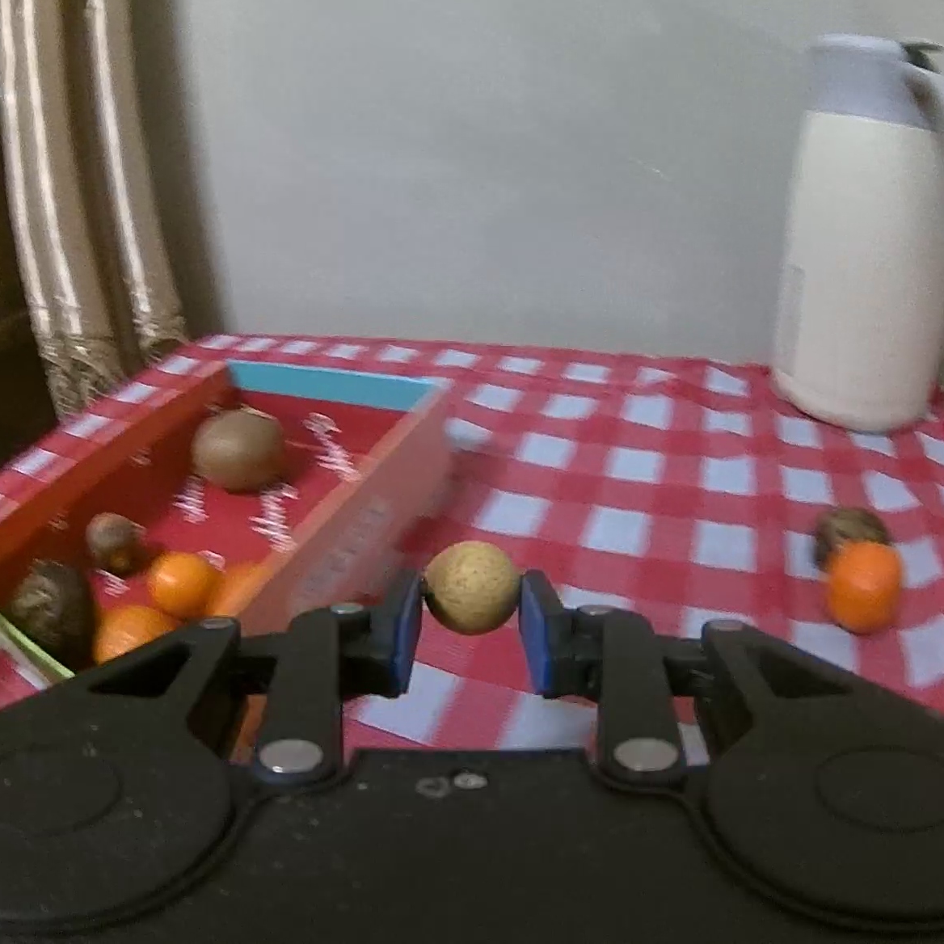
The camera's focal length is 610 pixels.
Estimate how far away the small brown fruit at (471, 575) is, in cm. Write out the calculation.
Real size ~ 2.0 cm
Opposite edges: (467, 542), (478, 634)
Size in pixels = sqrt((478 - 467)**2 + (634 - 542)**2) = 93 px
Distance = focal length * real size / size in pixels = 610 * 2.0 / 93 = 13.1 cm
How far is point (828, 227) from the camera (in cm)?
31.5
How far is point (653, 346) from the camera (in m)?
0.522
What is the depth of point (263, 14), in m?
0.483
